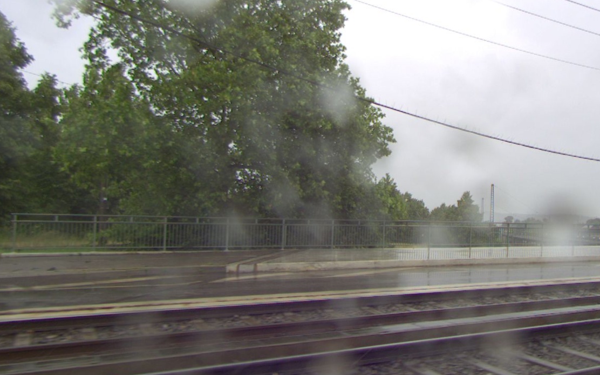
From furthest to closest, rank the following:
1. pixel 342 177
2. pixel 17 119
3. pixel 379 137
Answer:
1. pixel 17 119
2. pixel 379 137
3. pixel 342 177

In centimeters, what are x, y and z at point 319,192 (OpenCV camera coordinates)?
(87, 23, 2280)

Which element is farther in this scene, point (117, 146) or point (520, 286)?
point (117, 146)

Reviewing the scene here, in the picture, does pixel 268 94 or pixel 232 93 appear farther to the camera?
pixel 268 94

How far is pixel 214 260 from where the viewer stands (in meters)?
15.9

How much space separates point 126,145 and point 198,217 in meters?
4.52

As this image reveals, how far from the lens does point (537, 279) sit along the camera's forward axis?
37.0 feet

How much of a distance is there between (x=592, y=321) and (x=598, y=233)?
27006mm

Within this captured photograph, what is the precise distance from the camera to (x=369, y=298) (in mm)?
8657

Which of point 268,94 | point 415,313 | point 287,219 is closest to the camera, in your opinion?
point 415,313

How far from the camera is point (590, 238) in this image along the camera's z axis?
96.7ft

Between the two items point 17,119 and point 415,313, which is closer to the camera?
point 415,313

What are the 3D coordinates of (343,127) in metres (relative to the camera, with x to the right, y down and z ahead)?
(1.71, -2.21, 20.55)

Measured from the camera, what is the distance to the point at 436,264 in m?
19.0

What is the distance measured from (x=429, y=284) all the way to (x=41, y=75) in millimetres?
27743

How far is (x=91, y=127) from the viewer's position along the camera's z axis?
18116 millimetres

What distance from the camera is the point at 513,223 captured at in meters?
27.0

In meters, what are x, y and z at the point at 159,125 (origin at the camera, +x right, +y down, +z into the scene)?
(-4.69, -1.97, 18.74)

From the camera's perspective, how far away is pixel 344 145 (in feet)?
74.9

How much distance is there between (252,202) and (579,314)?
48.8 feet

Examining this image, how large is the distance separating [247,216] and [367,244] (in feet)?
18.9

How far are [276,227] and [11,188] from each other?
1615 centimetres

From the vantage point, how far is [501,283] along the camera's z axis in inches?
390
